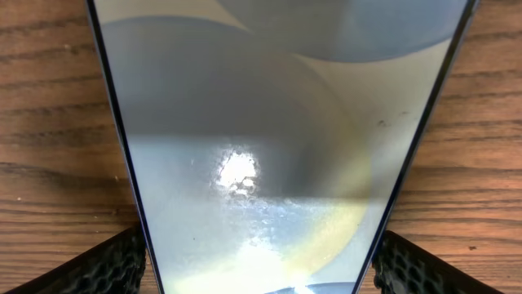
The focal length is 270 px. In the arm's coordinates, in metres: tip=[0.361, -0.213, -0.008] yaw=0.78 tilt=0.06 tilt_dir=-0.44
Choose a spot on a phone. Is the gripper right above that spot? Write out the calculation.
Phone: at (274, 93)
Where the gripper would land: (259, 241)
Error right in the image ≈ 0.004 m
Error up in the image ≈ 0.055 m
Image right, in the arm's axes = (cos(yaw), sin(yaw)) = (cos(0.78), sin(0.78)) = (0.711, 0.703)
Image up, in the arm's axes = (-sin(yaw), cos(yaw)) = (-0.703, 0.711)
Move = error right × image right + error up × image up = 0.004 × (0.711, 0.703) + 0.055 × (-0.703, 0.711) = (-0.036, 0.042) m
New position = tip + move = (0.361, -0.213) + (-0.036, 0.042) = (0.325, -0.171) m
Length of the move = √((-0.036)² + 0.042²) = 0.055 m
Lined up (within 0.02 m)? 0.055 ≥ 0.02, so no
